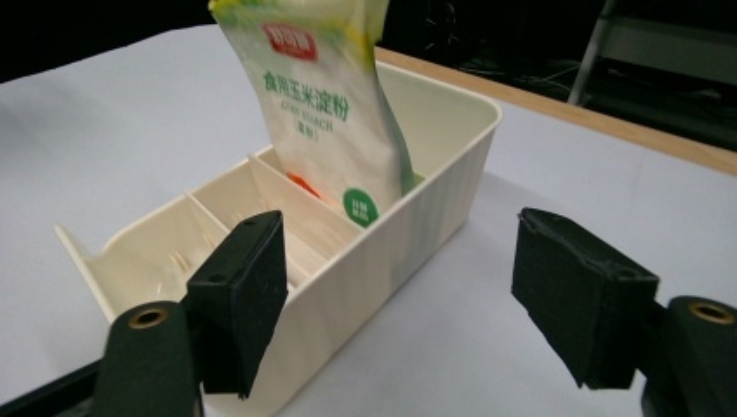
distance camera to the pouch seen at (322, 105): 8.0 inches
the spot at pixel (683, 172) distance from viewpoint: 13.0 inches
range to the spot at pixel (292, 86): 8.3 inches
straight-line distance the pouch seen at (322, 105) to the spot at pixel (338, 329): 4.7 inches
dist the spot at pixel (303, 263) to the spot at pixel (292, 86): 4.7 inches
